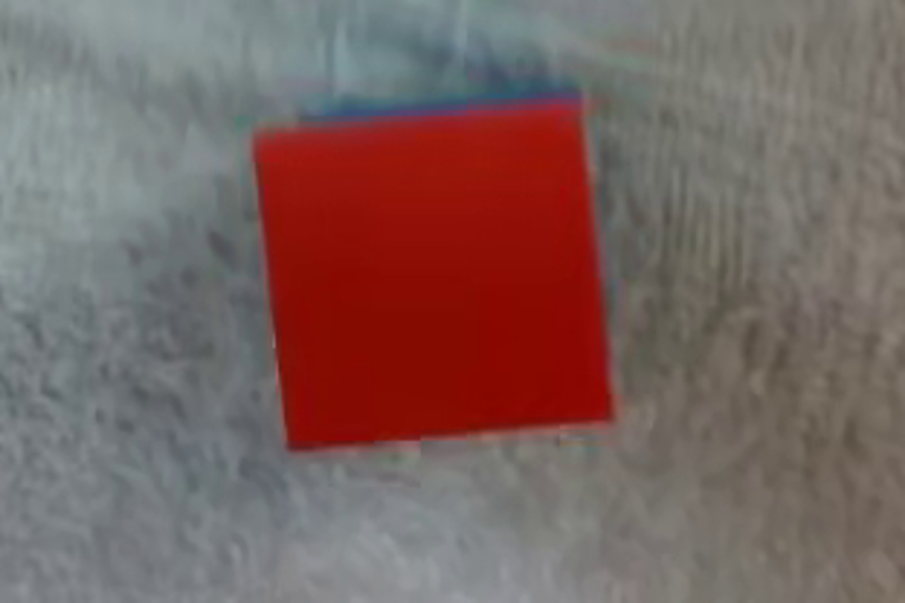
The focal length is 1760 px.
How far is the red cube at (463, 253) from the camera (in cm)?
23.7
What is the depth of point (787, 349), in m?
0.277
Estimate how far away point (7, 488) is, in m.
0.283
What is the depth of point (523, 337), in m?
0.237
